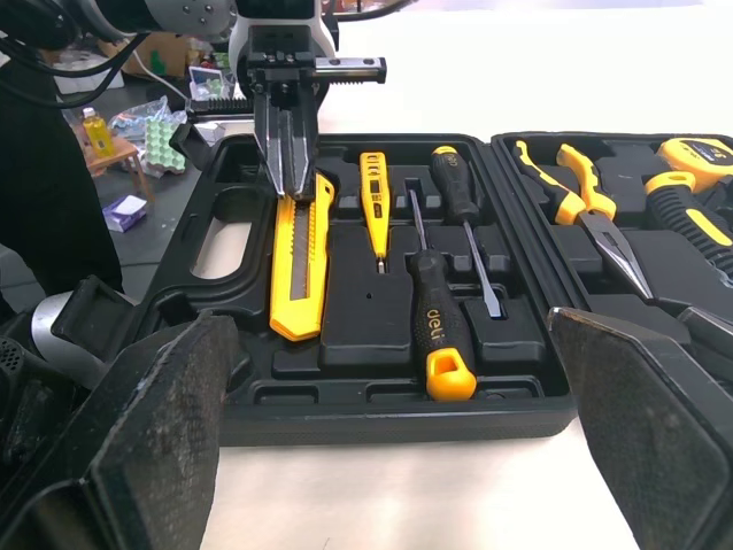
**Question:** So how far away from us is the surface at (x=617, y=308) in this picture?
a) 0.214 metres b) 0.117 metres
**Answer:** a) 0.214 metres

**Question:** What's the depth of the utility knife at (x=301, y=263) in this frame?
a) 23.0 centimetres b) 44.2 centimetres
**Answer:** a) 23.0 centimetres

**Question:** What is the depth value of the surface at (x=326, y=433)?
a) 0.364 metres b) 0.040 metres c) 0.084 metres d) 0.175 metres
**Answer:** d) 0.175 metres

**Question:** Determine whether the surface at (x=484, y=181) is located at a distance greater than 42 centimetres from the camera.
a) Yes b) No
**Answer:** b) No

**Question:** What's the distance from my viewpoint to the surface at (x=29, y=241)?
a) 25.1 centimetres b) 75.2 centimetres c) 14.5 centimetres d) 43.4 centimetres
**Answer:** b) 75.2 centimetres

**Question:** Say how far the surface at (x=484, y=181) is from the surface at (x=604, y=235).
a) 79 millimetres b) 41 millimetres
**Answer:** a) 79 millimetres

